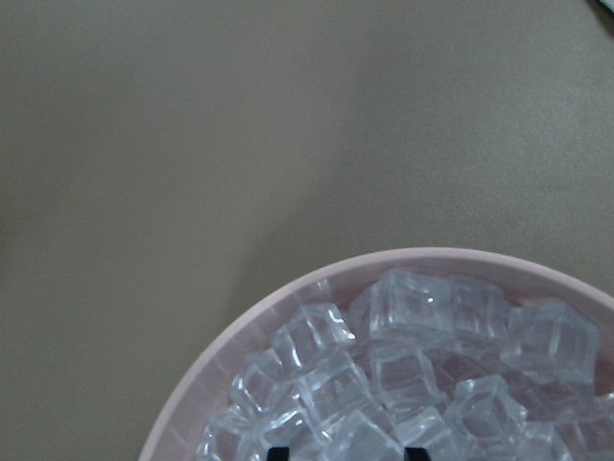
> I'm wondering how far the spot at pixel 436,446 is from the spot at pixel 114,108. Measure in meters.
0.263
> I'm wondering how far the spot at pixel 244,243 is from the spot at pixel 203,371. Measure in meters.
0.119
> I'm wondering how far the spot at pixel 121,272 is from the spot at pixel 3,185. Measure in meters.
0.102
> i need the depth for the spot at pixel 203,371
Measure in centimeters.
14.7
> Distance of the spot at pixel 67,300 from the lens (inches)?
10.4
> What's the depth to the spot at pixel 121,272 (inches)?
10.4
